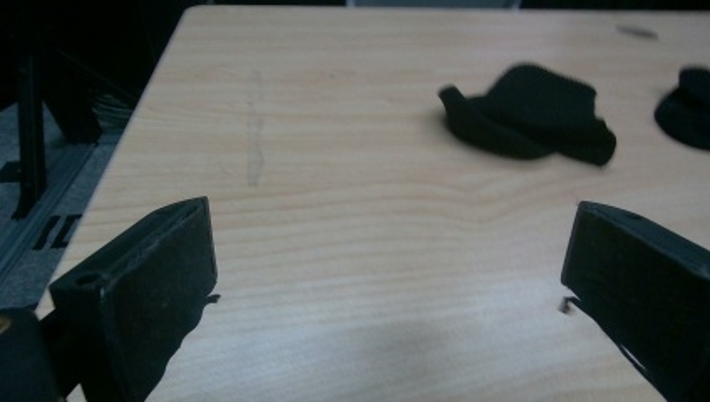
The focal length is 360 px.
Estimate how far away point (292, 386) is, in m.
0.12
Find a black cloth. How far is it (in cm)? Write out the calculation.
Position in the image: (531, 121)
Edges: (445, 105), (597, 117)
Size in pixels = √((597 - 445)² + (117 - 105)²) = 152 px
True size ≈ 10.0 cm
Depth = focal length · true size / size in pixels = 360 · 10.0 / 152 = 23.7 cm
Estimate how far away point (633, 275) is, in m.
0.07
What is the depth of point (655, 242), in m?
0.07
